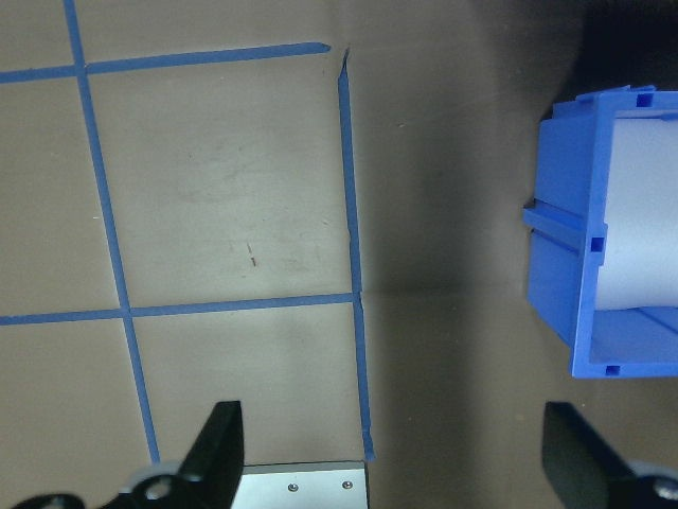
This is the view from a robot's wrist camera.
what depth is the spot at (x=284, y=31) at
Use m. About 0.437 metres.
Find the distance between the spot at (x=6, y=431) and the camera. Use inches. I'd say 21.4 inches.
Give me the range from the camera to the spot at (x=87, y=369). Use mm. Depth: 523 millimetres.
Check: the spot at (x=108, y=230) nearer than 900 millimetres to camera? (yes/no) Yes
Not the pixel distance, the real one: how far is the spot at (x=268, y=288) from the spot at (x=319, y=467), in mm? Approximately 210 millimetres.
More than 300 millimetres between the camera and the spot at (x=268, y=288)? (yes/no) Yes
